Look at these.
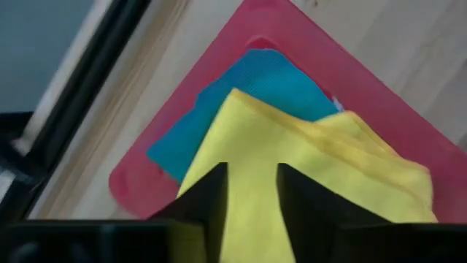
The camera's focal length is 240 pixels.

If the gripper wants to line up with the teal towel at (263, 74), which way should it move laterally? right
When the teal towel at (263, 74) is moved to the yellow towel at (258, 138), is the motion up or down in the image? down
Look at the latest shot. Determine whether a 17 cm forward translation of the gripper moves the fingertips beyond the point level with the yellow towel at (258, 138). yes
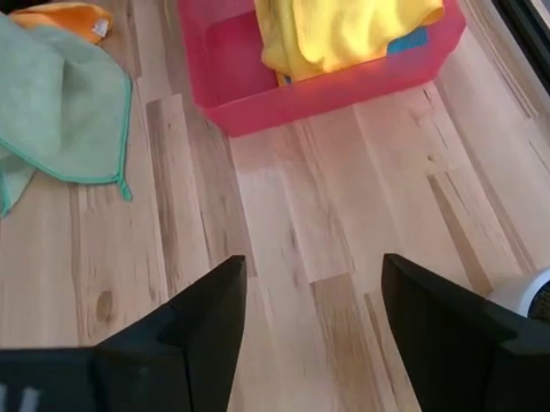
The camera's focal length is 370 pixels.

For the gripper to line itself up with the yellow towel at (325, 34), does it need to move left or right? right
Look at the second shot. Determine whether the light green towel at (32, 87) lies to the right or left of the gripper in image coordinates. left
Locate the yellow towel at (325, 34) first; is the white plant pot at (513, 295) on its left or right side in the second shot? right
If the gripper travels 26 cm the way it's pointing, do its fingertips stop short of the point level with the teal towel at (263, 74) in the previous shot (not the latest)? no
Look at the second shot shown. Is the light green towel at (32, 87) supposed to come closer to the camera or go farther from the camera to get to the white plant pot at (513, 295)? closer
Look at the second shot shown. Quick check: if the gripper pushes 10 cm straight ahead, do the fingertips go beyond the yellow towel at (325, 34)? no
